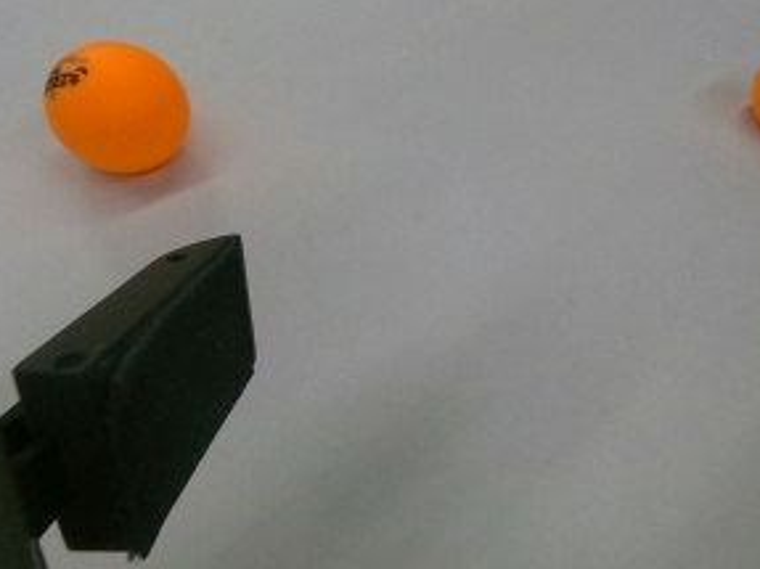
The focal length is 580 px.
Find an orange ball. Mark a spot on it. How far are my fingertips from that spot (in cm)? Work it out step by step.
Where the fingertips would meet: pixel (506, 261), depth ~ 11.2 cm
Orange ball: pixel (115, 99), depth ~ 16.5 cm
Ahead = object depth - fingertip depth = 16.5 - 11.2 = 5.3 cm
Right of the fingertips ~ -10.8 cm
Down from the fingertips ~ -4.6 cm
Distance = sqrt(ahead**2 + right**2 + down**2) = sqrt(5.3**2 + (-10.8)**2 + (-4.6)**2) = 12.9 cm
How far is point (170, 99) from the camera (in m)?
0.176
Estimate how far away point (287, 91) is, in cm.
22.7
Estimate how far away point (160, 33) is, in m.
0.237
